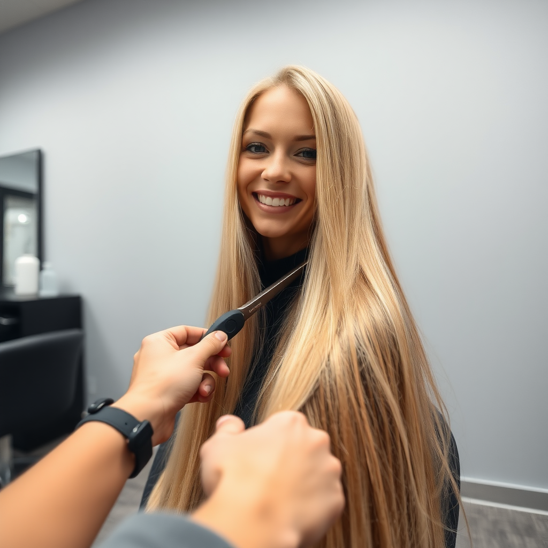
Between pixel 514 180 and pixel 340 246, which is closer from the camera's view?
pixel 340 246

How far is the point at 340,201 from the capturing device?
812 mm

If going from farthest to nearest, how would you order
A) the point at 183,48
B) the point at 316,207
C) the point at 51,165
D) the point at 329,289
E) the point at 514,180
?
1. the point at 51,165
2. the point at 183,48
3. the point at 514,180
4. the point at 316,207
5. the point at 329,289

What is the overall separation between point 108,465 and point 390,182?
5.57 ft

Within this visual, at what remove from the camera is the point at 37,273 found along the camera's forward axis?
2.58 metres

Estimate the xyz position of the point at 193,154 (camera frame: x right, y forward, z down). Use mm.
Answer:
(-454, 2254, -679)

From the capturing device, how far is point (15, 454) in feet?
7.73

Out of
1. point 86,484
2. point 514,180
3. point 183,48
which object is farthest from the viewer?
point 183,48

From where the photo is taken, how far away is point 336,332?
66cm

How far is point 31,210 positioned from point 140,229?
3.08 ft

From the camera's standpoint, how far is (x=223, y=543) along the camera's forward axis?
27cm

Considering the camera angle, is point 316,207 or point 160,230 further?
point 160,230

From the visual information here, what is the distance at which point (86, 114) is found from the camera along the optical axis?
2578 millimetres

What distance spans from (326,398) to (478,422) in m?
1.57

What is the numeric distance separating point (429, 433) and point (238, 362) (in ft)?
1.34

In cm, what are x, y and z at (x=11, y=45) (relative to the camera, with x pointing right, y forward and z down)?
(-189, 286, -164)

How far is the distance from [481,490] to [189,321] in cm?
169

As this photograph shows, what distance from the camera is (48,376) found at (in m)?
1.76

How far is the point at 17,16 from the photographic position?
2734 millimetres

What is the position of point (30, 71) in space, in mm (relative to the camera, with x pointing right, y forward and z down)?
(-1712, 2797, -1426)

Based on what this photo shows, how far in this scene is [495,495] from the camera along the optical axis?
179cm

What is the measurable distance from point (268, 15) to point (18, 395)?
2.14 metres

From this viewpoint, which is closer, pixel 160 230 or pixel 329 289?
pixel 329 289
